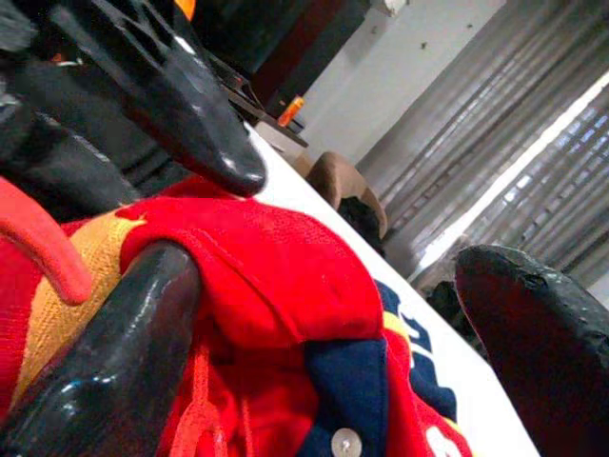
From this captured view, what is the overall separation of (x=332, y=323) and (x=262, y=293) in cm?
2.8

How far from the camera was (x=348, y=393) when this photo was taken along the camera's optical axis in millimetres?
134

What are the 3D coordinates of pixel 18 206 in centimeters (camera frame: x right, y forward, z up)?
(-5.2, 7.0, 0.4)

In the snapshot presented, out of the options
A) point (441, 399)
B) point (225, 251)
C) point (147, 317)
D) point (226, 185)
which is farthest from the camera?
point (441, 399)

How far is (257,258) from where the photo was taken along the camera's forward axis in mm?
99

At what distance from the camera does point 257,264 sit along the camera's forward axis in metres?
0.099

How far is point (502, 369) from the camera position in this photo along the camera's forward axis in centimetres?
8.7

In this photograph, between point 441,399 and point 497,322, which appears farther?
point 441,399

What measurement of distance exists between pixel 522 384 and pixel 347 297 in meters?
0.049

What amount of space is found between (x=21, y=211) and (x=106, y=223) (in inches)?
1.08

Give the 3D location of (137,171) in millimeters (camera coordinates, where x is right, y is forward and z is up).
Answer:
(-115, 264, 37)

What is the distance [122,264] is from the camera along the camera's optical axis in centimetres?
9.0

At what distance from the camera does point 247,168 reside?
0.418ft

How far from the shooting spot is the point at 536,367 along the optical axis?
0.249 ft

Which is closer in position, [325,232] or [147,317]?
[147,317]

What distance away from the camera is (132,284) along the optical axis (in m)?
0.071

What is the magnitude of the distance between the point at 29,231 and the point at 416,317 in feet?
1.927

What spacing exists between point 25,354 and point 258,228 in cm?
6.5

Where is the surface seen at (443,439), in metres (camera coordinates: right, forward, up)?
(0.065, 0.178, -0.099)

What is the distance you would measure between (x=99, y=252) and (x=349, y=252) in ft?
0.221

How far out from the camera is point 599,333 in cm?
6.4

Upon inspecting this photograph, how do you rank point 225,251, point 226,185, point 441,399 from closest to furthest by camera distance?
1. point 225,251
2. point 226,185
3. point 441,399

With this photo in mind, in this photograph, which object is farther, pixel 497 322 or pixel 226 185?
pixel 226 185
